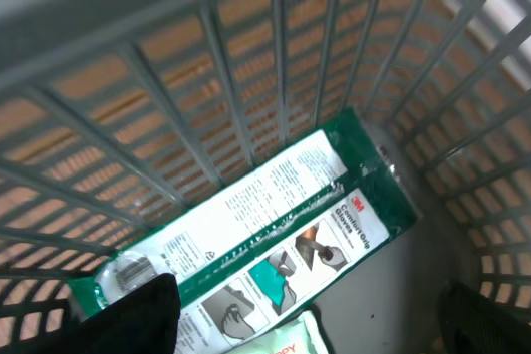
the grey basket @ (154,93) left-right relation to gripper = left
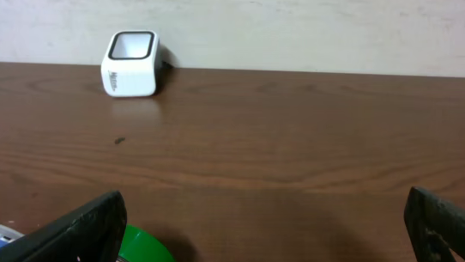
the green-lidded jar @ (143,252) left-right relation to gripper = left
